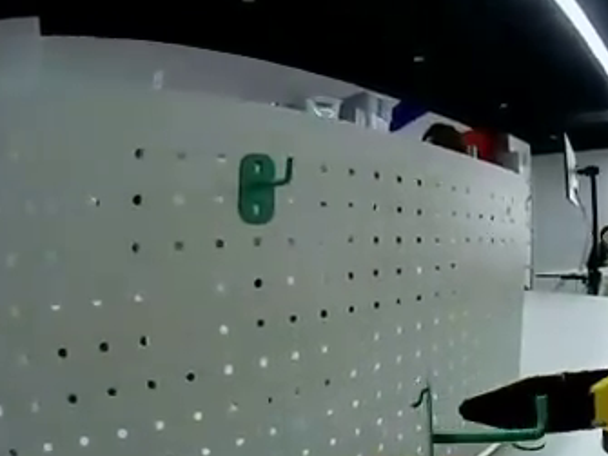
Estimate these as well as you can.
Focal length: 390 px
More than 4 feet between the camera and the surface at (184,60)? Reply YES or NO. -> YES
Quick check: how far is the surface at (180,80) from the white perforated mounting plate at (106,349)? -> 9.3 feet
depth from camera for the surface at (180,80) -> 8.6 feet
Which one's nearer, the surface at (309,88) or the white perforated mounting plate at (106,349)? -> the white perforated mounting plate at (106,349)
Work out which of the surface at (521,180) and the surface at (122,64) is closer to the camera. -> the surface at (521,180)
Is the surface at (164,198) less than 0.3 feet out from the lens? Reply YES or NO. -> NO
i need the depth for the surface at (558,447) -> 1.2 feet
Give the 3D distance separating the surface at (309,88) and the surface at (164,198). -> 10.6 feet
